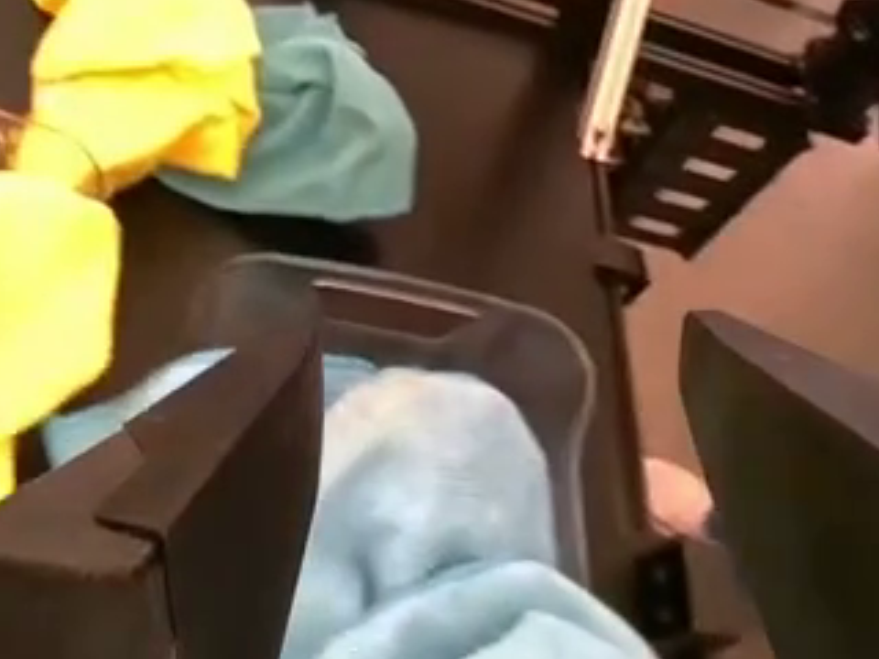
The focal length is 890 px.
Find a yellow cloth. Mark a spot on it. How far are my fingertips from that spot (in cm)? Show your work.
Where the fingertips would meet: pixel (501, 367), depth ~ 11.0 cm
Yellow cloth: pixel (146, 53), depth ~ 43.8 cm
Ahead = object depth - fingertip depth = 43.8 - 11.0 = 32.8 cm
Right of the fingertips ~ -14.4 cm
Down from the fingertips ~ -9.7 cm
Distance = sqrt(ahead**2 + right**2 + down**2) = sqrt(32.8**2 + (-14.4)**2 + (-9.7)**2) = 37.1 cm
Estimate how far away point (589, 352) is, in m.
0.530
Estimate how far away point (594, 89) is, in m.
0.650
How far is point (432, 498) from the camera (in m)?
0.306
